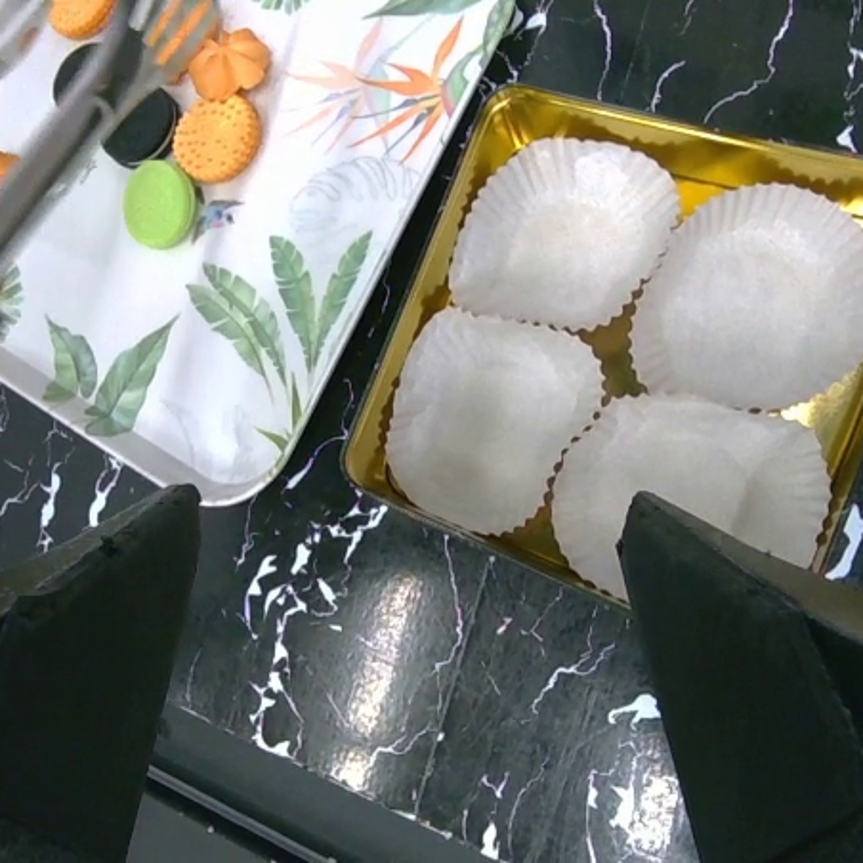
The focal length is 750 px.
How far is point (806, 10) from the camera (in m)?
0.31
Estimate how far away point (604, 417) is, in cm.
28.3
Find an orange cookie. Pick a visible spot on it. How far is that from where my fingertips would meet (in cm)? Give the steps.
Where the fingertips would meet: at (401, 510), depth: about 14.9 cm
Orange cookie: at (218, 136), depth: about 37.8 cm
Forward = object depth - fingertip depth = 37.8 - 14.9 = 22.9 cm
Right of the fingertips: about -9.6 cm
Down from the fingertips: about -16.0 cm
Total distance = sqrt(forward^2 + right^2 + down^2) = sqrt(22.9^2 + (-9.6)^2 + (-16.0)^2) = 29.5 cm
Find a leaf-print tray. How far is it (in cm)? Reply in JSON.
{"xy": [188, 357], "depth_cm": 38.0}
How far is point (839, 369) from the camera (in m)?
0.26
